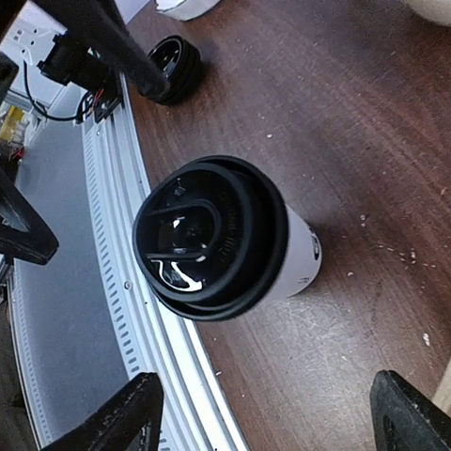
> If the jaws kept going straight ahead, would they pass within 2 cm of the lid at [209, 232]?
nope
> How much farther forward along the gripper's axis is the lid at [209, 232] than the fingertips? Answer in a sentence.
Ignoring sideways offset, the lid at [209, 232] is ahead of the fingertips along the gripper's axis by 7.7 cm.
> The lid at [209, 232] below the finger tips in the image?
Nope.
